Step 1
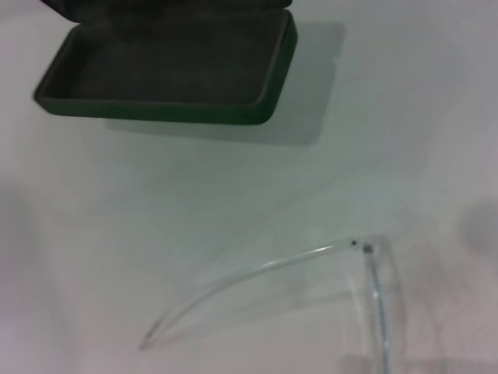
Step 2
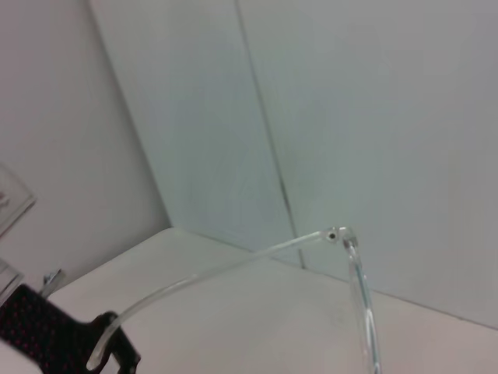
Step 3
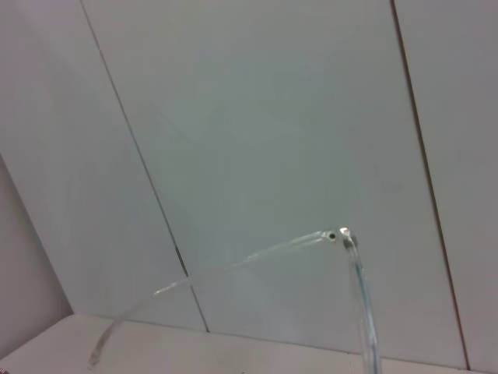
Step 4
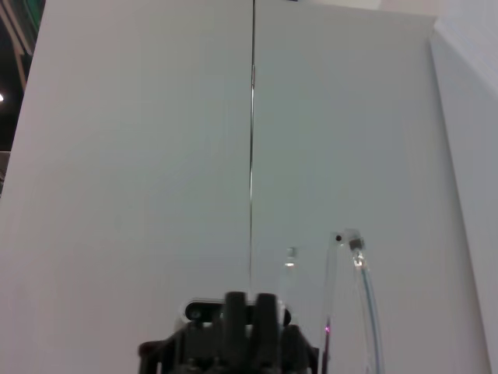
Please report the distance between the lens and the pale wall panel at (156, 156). around 778 millimetres
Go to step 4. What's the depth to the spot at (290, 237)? around 765 millimetres
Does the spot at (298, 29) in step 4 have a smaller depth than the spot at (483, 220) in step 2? no
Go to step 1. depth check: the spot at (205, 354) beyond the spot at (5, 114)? no
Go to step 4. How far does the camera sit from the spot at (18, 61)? around 2959 millimetres
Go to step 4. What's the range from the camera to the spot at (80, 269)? around 712 millimetres
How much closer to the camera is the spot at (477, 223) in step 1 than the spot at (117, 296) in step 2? 551 millimetres
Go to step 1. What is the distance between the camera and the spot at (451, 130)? around 299 millimetres
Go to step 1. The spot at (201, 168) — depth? around 324 millimetres
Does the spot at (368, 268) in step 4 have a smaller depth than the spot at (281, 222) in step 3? no
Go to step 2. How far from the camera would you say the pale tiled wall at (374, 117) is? around 523 millimetres
